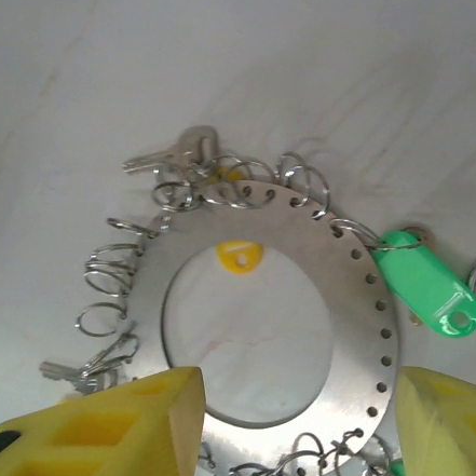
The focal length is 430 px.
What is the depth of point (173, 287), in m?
0.21
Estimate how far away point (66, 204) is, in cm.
22.5
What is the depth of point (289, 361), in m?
0.19
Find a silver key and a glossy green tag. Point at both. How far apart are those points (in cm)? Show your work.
Silver key: at (185, 152), depth: about 20.1 cm
Glossy green tag: at (418, 276), depth: about 16.3 cm
Offset across the image: about 11.4 cm
Depth offset = 20.1 - 16.3 = 3.8 cm
Distance = sqrt(offset across the image^2 + depth offset^2) = sqrt(11.4^2 + 3.8^2) = 12.0 cm
